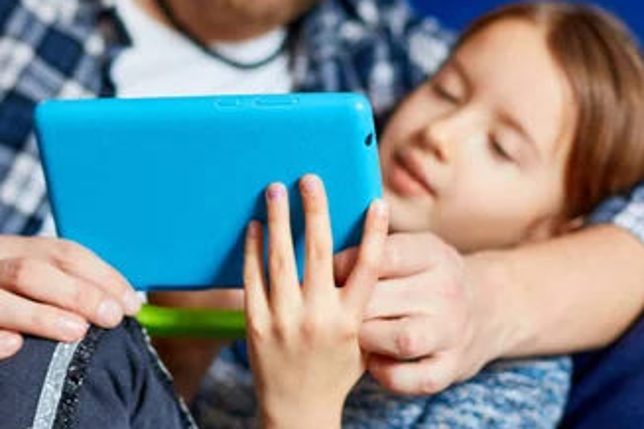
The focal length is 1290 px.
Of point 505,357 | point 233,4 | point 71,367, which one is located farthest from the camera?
point 233,4

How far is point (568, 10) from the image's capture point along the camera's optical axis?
4.22 feet

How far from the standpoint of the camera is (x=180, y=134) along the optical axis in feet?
2.77

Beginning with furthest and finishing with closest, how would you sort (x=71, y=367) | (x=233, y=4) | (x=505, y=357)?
(x=233, y=4) > (x=505, y=357) > (x=71, y=367)

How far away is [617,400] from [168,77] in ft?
2.14

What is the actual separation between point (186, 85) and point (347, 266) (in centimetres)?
62

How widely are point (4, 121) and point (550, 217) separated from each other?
59 centimetres

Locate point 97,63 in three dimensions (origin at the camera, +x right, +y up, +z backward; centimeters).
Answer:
(-25, 17, -143)

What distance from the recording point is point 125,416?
858mm

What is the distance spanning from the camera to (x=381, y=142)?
1.26 meters

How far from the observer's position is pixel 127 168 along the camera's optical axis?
2.87 ft

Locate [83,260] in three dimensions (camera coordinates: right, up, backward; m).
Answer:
(-0.16, -0.03, -0.88)

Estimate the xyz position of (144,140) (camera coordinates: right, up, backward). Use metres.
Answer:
(-0.12, 0.05, -0.85)

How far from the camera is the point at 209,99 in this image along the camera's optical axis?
829 millimetres

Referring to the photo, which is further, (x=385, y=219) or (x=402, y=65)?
(x=402, y=65)

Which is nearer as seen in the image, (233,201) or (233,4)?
(233,201)

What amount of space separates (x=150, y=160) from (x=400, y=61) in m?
0.75

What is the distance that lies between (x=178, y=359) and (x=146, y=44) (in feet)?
1.43

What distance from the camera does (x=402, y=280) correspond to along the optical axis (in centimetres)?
91

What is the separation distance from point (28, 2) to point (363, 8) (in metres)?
0.41

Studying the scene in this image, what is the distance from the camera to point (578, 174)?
1233 mm

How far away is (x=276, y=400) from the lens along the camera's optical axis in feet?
2.90

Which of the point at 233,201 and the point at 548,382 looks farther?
the point at 548,382
